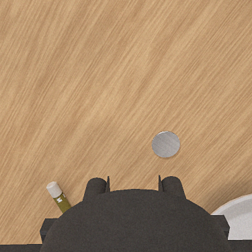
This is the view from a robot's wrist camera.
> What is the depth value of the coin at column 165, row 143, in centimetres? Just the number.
18.1
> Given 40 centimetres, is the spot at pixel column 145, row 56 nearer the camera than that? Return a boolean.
true
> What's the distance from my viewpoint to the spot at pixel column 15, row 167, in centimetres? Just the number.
19.3
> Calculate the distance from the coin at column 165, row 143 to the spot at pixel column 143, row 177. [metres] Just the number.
0.033
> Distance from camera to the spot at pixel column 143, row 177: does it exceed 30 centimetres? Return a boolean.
false
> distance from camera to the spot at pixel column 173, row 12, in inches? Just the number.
6.1
